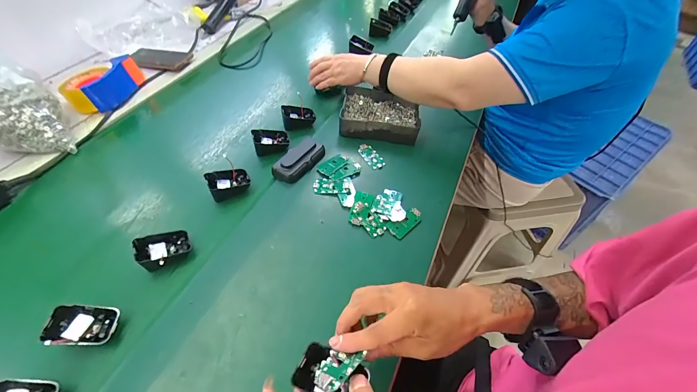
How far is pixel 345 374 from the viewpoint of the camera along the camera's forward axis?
268 mm

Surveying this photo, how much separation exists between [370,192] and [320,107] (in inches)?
12.55

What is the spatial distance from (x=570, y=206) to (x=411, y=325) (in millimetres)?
825

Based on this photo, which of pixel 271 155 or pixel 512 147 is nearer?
pixel 271 155

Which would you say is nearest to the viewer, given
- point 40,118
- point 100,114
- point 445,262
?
point 40,118

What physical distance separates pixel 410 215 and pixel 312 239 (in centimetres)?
16.7

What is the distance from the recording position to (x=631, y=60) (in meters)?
0.498

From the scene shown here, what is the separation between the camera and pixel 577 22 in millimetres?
502

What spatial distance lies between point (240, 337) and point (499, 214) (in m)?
0.734

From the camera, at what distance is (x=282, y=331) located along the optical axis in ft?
1.320

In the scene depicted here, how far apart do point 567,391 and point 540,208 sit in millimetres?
705

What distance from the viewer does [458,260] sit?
104.0cm

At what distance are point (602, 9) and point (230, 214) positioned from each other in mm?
692

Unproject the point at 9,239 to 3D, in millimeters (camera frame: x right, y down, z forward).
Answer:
(-579, 75, 525)

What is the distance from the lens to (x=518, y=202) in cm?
79.9

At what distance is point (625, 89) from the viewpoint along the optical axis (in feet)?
1.751

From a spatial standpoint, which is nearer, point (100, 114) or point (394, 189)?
point (394, 189)

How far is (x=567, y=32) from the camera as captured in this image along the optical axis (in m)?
0.507

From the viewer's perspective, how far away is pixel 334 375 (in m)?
0.270

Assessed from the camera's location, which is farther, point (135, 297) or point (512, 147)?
point (512, 147)

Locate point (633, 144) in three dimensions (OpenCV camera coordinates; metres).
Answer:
(1.136, -0.204, 1.228)

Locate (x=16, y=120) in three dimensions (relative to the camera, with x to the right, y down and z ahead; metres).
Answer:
(-0.588, -0.134, 0.544)

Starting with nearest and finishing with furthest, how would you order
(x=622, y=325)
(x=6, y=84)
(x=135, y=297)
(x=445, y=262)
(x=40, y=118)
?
1. (x=622, y=325)
2. (x=135, y=297)
3. (x=6, y=84)
4. (x=40, y=118)
5. (x=445, y=262)
